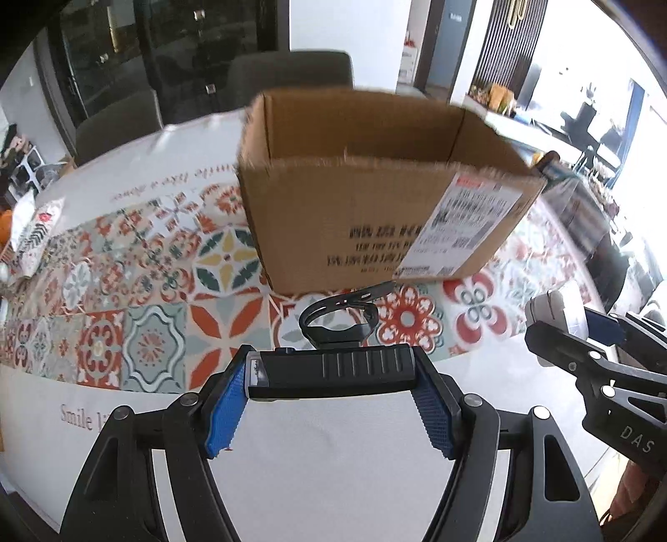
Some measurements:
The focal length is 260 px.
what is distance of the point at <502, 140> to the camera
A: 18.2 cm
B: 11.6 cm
A
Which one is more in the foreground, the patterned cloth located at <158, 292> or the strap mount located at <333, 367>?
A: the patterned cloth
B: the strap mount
B
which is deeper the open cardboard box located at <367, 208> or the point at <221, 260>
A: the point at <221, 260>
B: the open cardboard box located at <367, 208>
A
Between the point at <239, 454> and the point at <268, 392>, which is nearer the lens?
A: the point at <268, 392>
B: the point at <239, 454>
A
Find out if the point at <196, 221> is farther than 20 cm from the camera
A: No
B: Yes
B
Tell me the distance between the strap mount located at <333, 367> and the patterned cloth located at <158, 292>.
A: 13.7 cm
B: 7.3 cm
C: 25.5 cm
C
